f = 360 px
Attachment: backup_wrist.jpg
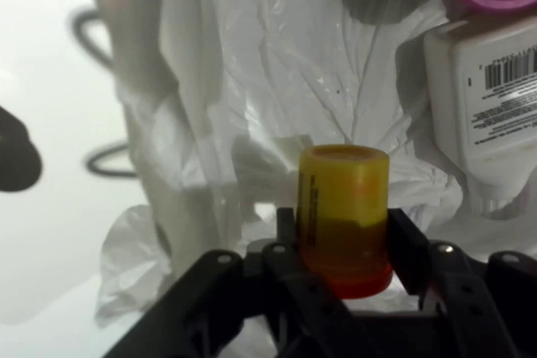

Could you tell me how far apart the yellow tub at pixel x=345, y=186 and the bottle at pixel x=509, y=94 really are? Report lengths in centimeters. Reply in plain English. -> Just about 9.3 cm.
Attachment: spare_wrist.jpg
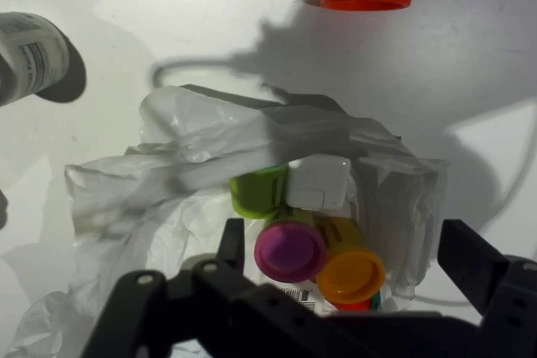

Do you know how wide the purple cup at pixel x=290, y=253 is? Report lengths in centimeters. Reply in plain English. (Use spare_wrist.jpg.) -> It measures about 5.0 cm.
